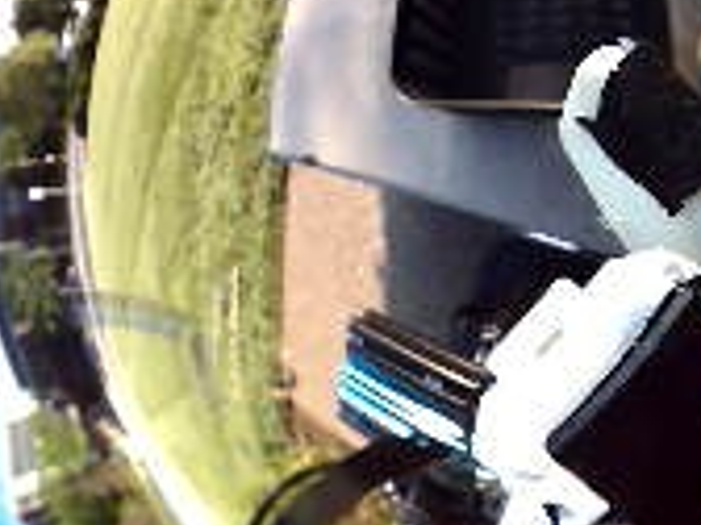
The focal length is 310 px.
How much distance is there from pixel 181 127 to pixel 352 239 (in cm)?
199.1

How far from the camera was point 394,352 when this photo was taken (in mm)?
361

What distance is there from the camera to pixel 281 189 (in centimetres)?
160.9

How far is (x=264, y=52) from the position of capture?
147.6cm

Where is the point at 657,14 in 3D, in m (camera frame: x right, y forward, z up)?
(0.277, 0.147, 0.235)

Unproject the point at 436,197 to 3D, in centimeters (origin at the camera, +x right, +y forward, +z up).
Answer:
(13.2, 47.9, 10.1)

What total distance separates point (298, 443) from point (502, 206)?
2320 millimetres

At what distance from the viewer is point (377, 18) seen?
45.9 centimetres

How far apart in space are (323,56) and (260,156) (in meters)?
1.169

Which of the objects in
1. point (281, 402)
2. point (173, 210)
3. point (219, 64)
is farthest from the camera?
point (173, 210)

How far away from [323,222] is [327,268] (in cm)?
21.3

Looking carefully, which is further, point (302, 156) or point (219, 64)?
point (219, 64)

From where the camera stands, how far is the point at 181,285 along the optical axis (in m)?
2.912

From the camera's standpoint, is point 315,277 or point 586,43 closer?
point 586,43

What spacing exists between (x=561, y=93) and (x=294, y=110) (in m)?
0.524

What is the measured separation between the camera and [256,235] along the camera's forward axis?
5.916 ft

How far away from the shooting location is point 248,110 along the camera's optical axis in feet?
5.416

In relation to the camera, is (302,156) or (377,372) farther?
(302,156)

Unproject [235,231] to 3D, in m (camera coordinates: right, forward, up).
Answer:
(-0.716, 1.967, 0.181)

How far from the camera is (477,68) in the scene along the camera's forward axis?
0.371 m

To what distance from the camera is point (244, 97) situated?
1665mm

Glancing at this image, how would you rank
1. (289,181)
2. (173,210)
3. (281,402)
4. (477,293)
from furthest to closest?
1. (173,210)
2. (281,402)
3. (289,181)
4. (477,293)

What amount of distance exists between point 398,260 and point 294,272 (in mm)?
671
